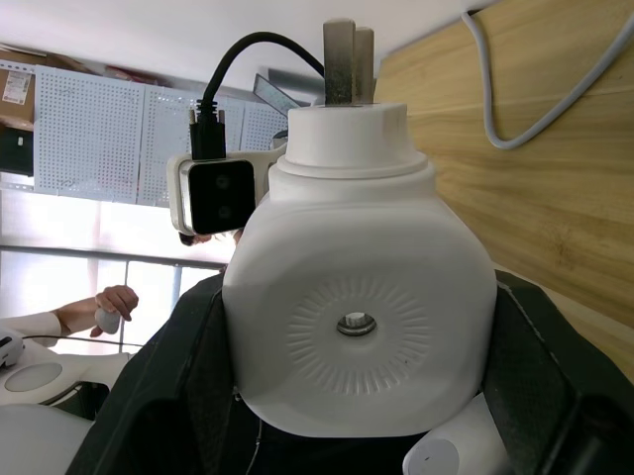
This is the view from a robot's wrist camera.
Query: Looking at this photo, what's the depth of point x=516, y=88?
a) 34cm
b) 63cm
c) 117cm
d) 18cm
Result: a) 34cm
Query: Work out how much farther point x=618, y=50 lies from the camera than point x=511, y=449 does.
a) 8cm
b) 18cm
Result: b) 18cm
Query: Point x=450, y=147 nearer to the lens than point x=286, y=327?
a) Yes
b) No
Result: b) No
